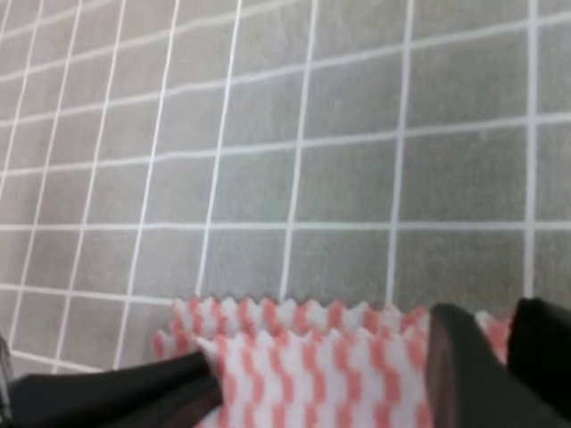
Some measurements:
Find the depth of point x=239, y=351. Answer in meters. Approx. 0.23 m.
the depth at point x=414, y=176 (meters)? Approx. 0.21 m.
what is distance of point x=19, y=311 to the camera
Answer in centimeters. Approx. 33 cm.
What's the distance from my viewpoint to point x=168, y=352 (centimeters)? Approx. 25 cm.
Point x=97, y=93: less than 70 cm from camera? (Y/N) Y.
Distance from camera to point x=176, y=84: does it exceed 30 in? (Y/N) N.
